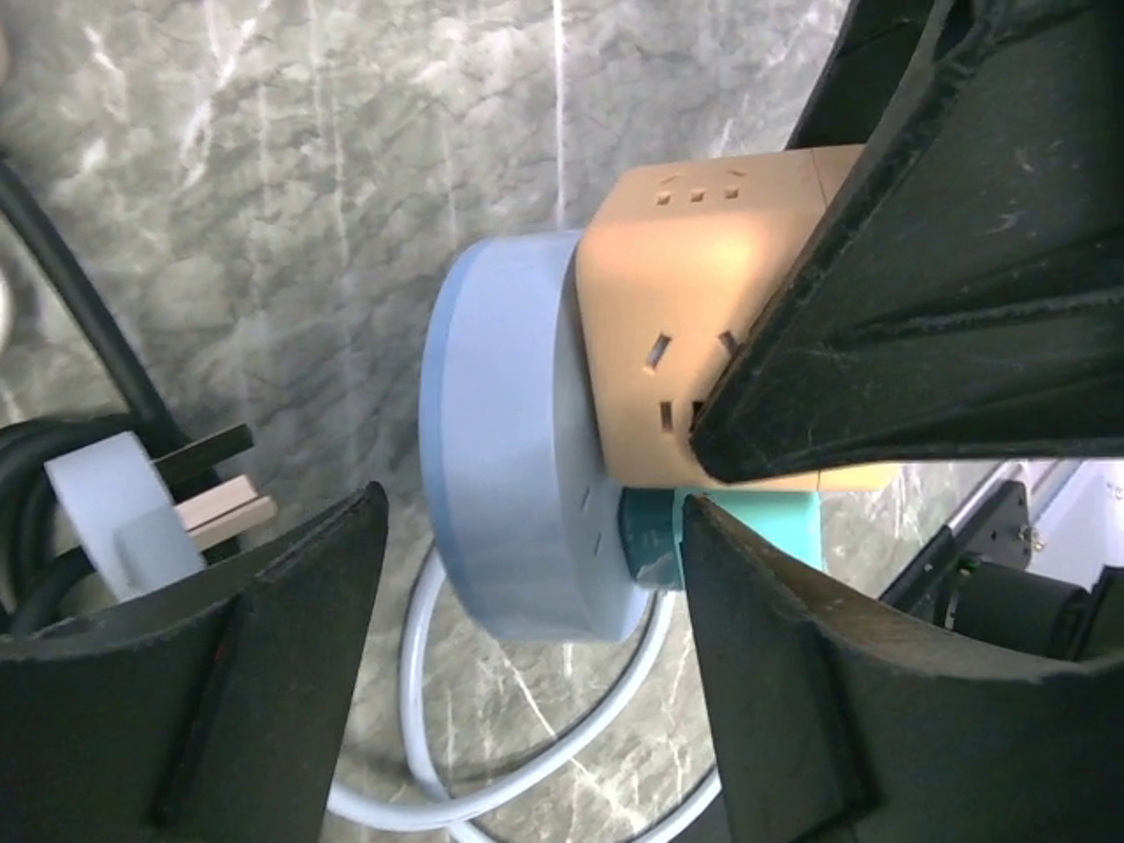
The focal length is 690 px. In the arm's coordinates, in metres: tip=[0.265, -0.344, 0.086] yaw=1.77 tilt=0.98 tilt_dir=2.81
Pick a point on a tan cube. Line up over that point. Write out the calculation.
Tan cube: at (692, 244)
Where the gripper would land: (532, 507)
Offset right in the picture ≈ 0.004 m
Offset up in the picture ≈ 0.051 m
Picture right, in the arm's axes = (cos(yaw), sin(yaw)) = (cos(1.77), sin(1.77)) = (-0.198, 0.980)
Picture up, in the arm's axes = (-sin(yaw), cos(yaw)) = (-0.980, -0.198)
Move = offset right × picture right + offset up × picture up = 0.004 × (-0.198, 0.980) + 0.051 × (-0.980, -0.198) = (-0.051, -0.006) m
Target = tip + move = (0.265, -0.344) + (-0.051, -0.006) = (0.214, -0.350) m
Distance to move = √((-0.051)² + (-0.006)²) = 0.051 m
Lined up to begin with (within 0.02 m)? 0.051 ≥ 0.02, so no
